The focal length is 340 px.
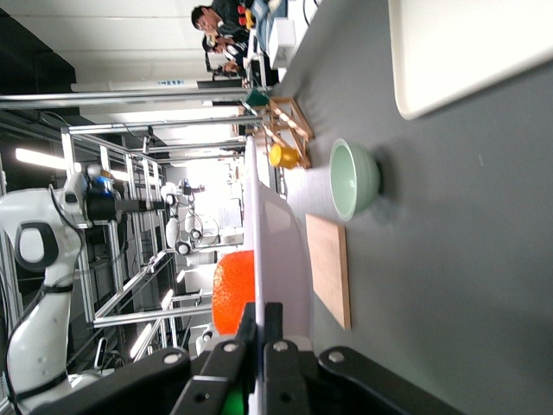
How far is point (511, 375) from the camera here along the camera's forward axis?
1.020 ft

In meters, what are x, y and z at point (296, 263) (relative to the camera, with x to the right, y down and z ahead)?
(0.010, 0.030, 0.186)

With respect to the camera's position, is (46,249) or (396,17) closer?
(396,17)

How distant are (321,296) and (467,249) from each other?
64.2cm

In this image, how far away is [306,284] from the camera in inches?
7.34

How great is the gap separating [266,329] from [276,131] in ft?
3.459

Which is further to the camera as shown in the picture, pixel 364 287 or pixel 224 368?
pixel 364 287

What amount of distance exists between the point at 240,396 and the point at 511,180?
299 mm

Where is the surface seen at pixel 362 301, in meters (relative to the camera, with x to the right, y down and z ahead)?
(0.170, 0.188, 0.679)

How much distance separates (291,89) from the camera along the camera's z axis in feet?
3.806

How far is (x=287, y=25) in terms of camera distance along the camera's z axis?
1101 millimetres

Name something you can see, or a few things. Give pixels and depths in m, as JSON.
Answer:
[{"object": "orange", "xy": [234, 290], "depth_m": 0.204}, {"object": "plate", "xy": [280, 251], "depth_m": 0.181}]

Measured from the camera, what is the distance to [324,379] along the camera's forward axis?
10.7cm

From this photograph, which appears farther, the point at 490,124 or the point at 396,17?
the point at 396,17

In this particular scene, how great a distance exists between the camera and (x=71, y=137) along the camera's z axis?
6.195ft

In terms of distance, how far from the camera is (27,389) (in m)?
0.681

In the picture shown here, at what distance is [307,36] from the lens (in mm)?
899

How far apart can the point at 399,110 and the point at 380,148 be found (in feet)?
0.335
